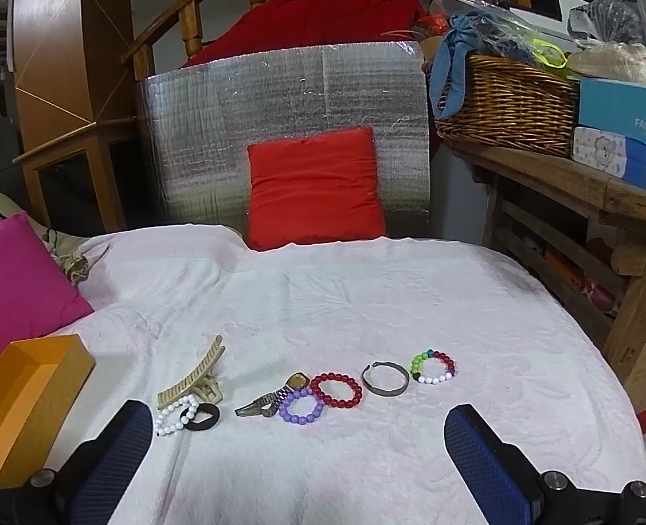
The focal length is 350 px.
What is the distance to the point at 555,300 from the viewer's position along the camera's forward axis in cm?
58.4

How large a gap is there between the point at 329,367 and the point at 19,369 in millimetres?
579

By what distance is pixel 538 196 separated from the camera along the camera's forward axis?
3.095ft

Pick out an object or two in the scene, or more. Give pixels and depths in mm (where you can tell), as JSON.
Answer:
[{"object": "black ring", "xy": [201, 418]}, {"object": "wicker basket", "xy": [508, 103], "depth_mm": 660}, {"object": "red bracelet", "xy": [337, 390]}, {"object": "purple bracelet", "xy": [301, 409]}, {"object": "open orange box", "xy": [20, 412]}, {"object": "red cushion", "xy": [316, 192], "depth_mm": 1034}]

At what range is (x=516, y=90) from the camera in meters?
0.634

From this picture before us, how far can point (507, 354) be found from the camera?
17.75 inches

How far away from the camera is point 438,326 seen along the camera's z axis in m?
0.527

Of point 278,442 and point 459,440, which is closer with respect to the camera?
point 459,440

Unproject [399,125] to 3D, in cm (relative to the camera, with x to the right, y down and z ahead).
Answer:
(25.6, -45.6, 109.0)

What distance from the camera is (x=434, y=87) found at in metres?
0.706

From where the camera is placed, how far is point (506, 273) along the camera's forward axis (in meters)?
0.683

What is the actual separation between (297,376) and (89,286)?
67.4 centimetres

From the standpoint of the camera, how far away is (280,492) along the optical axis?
11.35 inches

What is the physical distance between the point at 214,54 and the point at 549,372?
4.151ft

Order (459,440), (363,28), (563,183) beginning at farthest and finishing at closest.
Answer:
(363,28) > (563,183) > (459,440)

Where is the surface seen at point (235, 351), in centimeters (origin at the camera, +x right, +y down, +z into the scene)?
(-12.9, 13.1, 50.1)

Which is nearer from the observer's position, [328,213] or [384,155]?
[328,213]

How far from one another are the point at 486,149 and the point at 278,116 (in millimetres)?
677
